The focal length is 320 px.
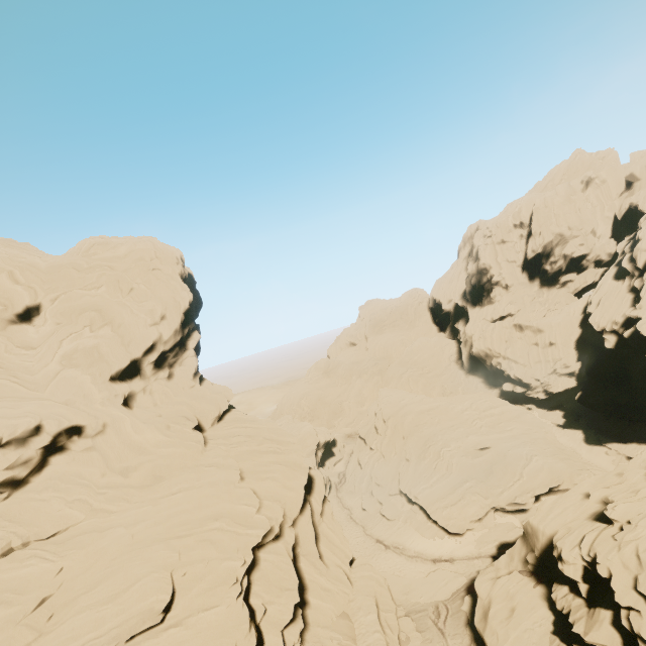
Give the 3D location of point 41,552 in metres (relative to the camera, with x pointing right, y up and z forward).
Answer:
(-16.92, -13.82, 19.44)

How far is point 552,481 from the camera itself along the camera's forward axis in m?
38.8

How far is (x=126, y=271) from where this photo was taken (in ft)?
105

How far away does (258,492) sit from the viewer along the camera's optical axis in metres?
25.4

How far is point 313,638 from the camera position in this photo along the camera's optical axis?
21844 mm

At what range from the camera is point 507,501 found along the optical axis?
3828 centimetres

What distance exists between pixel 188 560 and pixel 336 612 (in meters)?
12.4

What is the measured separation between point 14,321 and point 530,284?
79.0m

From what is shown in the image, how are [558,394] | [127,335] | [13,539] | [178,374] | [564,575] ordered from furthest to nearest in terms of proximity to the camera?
1. [558,394]
2. [178,374]
3. [127,335]
4. [564,575]
5. [13,539]

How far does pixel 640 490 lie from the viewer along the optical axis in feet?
68.6

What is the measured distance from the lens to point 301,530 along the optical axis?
26094mm

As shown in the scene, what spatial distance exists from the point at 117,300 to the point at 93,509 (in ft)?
54.2

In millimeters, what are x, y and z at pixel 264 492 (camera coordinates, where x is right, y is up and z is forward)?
(-4579, -13339, 25484)

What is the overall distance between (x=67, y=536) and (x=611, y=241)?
88176 mm

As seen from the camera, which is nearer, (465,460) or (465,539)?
(465,539)

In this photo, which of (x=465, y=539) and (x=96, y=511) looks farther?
(x=465, y=539)

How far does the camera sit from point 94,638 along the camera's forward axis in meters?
16.3

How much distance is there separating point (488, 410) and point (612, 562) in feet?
111

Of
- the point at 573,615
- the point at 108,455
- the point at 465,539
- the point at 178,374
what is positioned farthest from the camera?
the point at 465,539

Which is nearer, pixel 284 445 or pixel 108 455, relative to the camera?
pixel 108 455

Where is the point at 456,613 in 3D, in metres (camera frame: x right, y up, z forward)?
(11.72, -25.44, 28.31)

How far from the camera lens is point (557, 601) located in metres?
19.8

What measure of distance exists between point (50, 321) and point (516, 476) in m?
52.7
